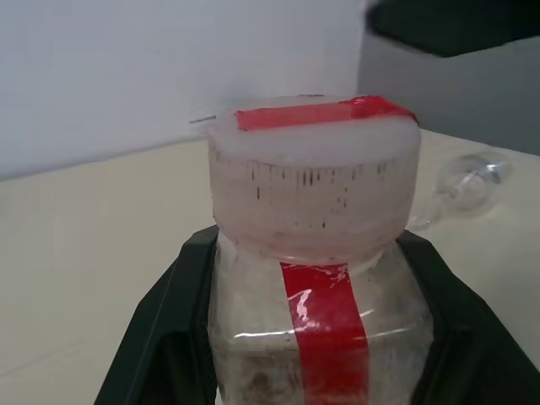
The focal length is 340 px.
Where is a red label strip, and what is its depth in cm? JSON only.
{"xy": [326, 321], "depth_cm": 5.9}
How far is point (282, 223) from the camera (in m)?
0.06
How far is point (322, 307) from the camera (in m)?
0.06
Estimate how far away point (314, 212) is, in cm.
5.8
